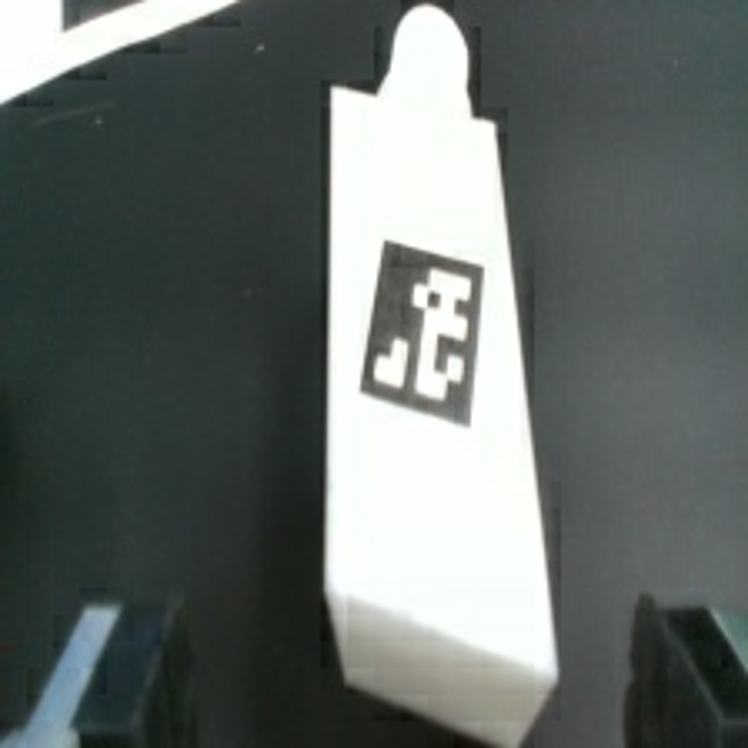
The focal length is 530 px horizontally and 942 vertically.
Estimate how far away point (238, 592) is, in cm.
11.6
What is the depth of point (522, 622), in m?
0.078
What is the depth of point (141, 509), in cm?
12.3
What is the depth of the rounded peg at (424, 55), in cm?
13.2
